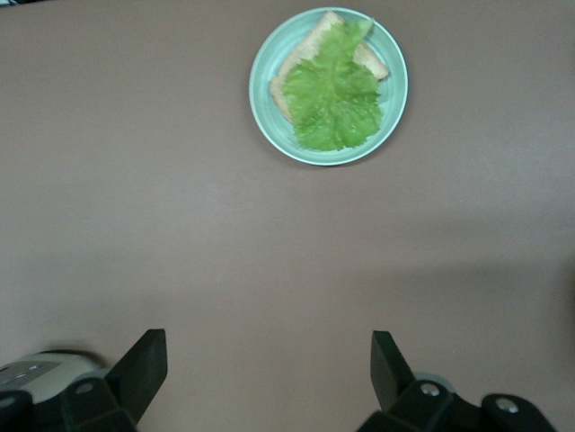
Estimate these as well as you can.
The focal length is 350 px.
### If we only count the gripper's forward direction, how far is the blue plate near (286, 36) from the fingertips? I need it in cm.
Around 31 cm.

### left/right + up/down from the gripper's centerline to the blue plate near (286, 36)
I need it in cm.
Right 0 cm, up 27 cm.

